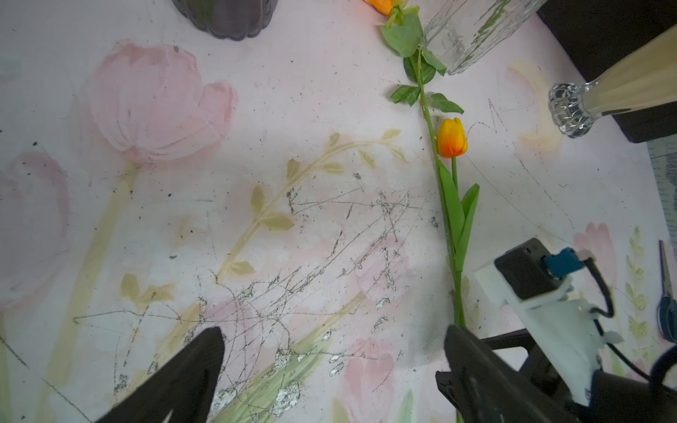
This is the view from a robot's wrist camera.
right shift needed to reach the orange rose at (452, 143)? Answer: yep
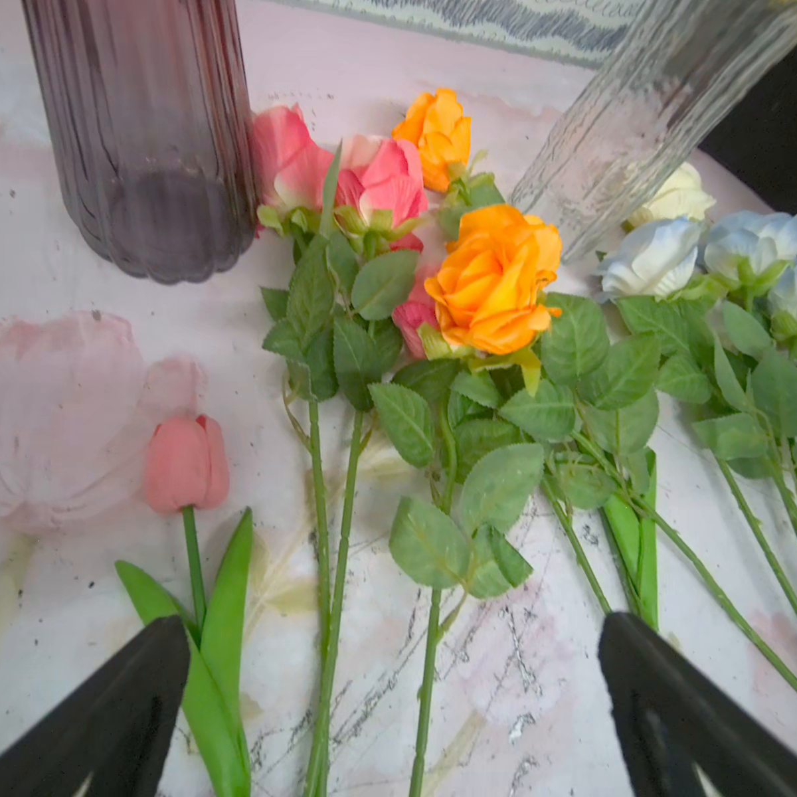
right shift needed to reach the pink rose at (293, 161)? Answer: nope
